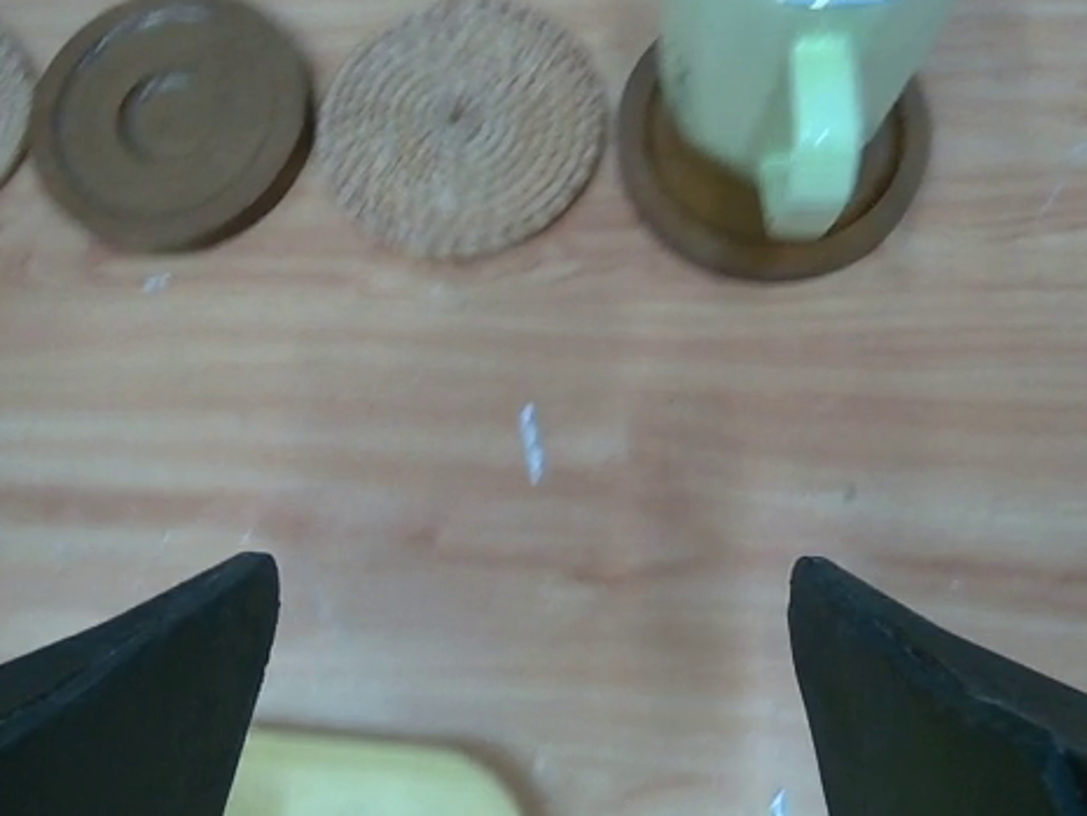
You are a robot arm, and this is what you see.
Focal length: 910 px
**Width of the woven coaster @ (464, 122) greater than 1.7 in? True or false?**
True.

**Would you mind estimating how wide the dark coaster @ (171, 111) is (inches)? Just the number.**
4.1

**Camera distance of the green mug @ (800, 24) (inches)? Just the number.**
8.4

